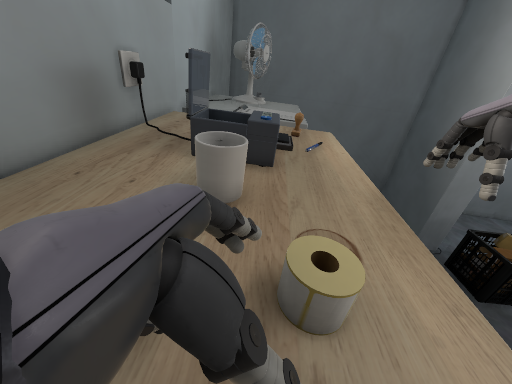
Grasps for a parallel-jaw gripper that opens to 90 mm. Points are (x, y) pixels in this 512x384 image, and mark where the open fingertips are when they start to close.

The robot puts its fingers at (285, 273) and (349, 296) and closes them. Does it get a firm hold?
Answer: No

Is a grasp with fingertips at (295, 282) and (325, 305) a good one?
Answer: No

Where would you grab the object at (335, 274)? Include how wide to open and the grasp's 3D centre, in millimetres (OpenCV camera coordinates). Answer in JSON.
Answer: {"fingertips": [[273, 263], [366, 308]], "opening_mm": 90, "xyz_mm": [57, 87, 209]}

